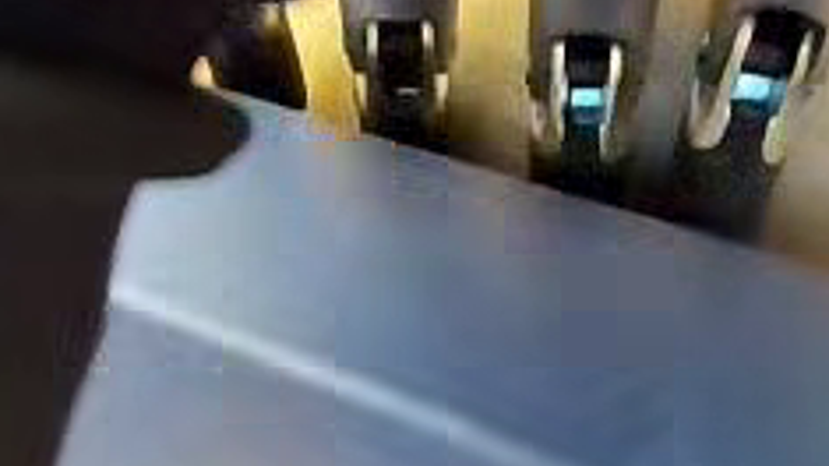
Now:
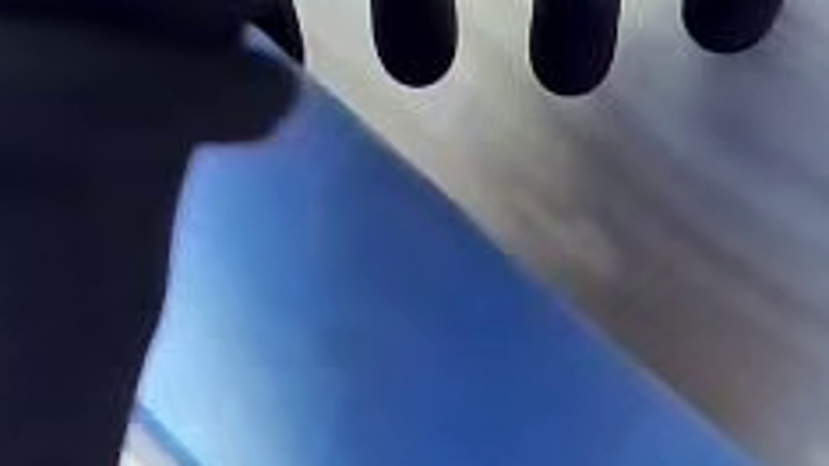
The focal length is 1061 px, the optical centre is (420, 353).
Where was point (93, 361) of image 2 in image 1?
on the gripper
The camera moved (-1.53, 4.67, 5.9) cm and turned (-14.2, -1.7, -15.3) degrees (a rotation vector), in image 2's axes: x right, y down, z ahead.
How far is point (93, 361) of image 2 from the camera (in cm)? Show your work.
Match in image 1: it moves with the camera, so can't triangulate
Estimated depth ≈ 5.6 cm
